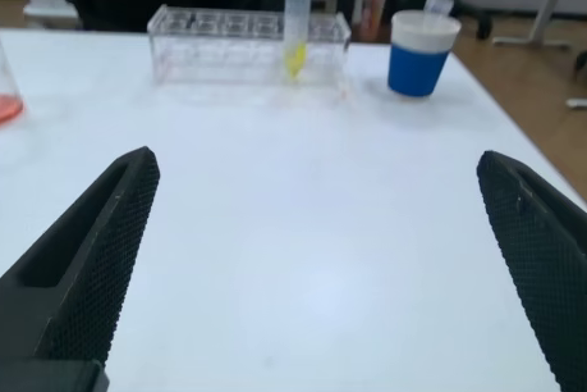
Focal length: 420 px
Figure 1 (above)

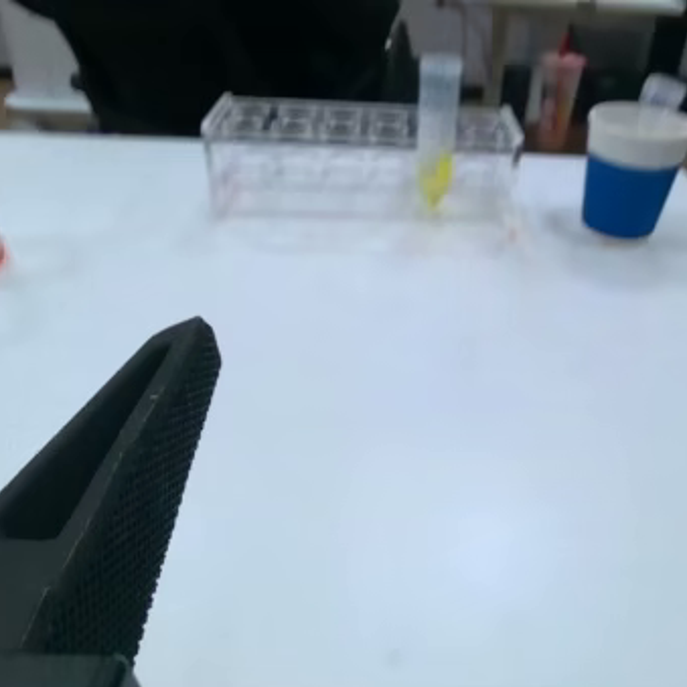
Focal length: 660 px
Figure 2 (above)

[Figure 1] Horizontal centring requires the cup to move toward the left.
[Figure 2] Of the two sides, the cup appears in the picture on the right.
